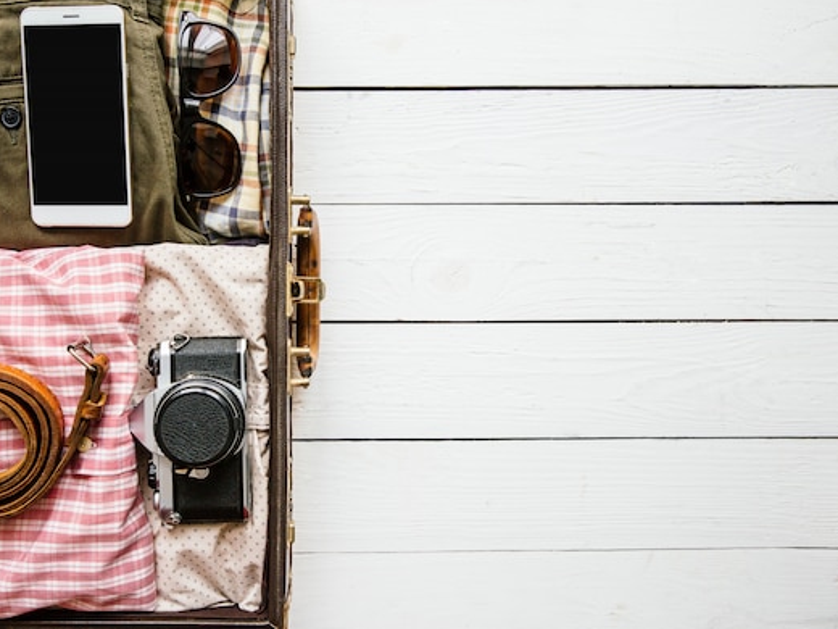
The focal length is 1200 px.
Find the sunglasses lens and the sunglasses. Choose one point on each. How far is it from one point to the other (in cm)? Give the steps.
Sunglasses lens: at (208, 160), depth: about 93.2 cm
Sunglasses: at (195, 87), depth: about 92.2 cm
Gap across the image: about 5.6 cm
Depth gap = 93.2 - 92.2 = 1.0 cm
Distance = sqrt(gap across the image^2 + depth gap^2) = sqrt(5.6^2 + 1.0^2) = 5.7 cm
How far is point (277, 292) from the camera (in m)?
0.895
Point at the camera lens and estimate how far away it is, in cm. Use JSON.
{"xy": [199, 423], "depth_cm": 86.0}
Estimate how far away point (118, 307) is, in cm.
87.7
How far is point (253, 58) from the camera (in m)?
0.921
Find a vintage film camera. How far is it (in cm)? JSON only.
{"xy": [197, 429], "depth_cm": 86.0}
